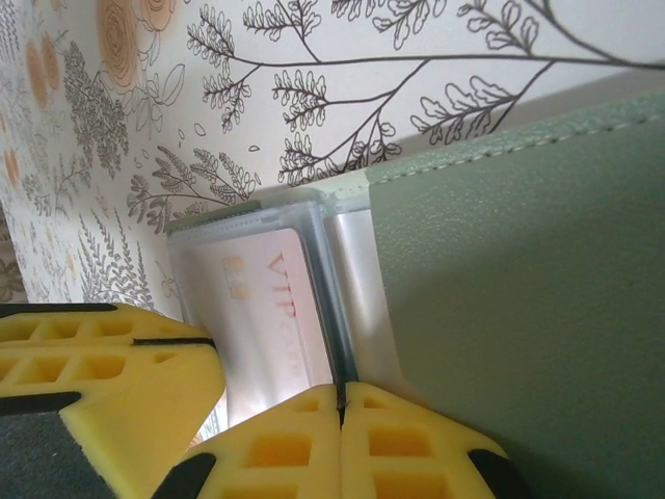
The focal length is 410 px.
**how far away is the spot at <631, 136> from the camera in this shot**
Approx. 5.0 centimeters

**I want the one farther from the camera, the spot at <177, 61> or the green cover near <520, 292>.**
The spot at <177, 61>

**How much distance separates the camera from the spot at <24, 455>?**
Approx. 8.5 centimeters

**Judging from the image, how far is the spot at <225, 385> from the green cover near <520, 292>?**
Approx. 11.6 centimeters

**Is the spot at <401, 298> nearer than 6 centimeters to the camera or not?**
No

